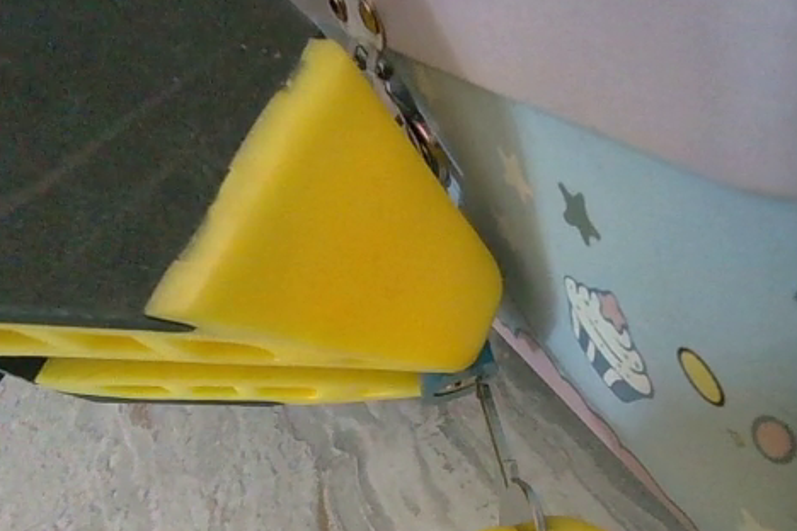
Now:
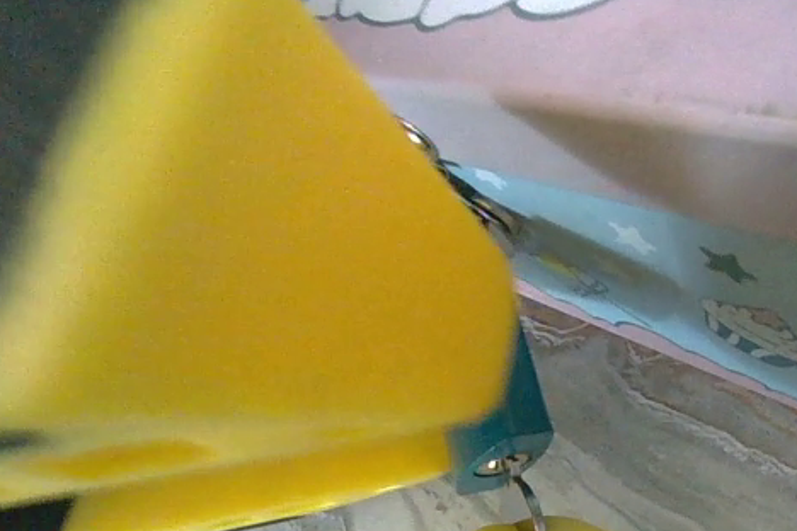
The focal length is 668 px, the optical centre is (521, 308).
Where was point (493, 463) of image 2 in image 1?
moved
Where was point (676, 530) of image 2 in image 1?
[646, 526]
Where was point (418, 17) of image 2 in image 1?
moved
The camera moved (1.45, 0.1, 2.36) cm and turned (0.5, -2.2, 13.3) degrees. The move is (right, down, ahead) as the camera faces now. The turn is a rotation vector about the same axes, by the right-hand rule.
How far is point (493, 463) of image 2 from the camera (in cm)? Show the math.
Match in image 1: it moved, so can't triangulate
Estimated depth ≈ 9.3 cm
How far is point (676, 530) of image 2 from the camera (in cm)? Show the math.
Match in image 1: (646, 526)
Lens distortion: small
Corrected for the turn = (646, 526) rotated by (-0.5, 2.2, -13.3) degrees = (721, 496)
Disparity in x = 721 - 676 = 45 px
Pixels from centre = 721 - 521 = 200 px
Depth = (focal length * move right - pixels from centre * move ahead) / disparity = (668 * 1.45 - 200 * 2.36) / 45 = (968.6 - 472) / 45 = 496.6 / 45 = 11.0 cm
